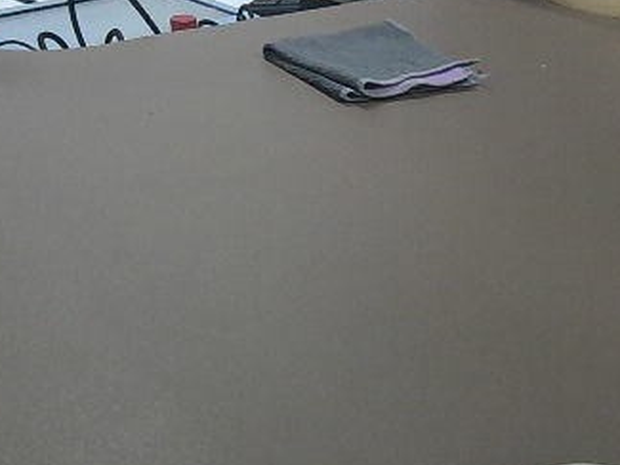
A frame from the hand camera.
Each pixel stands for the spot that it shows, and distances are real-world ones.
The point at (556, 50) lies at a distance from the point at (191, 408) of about 532 millimetres.
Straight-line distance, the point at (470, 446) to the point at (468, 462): 8 millimetres.
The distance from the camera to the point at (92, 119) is 551 millimetres.
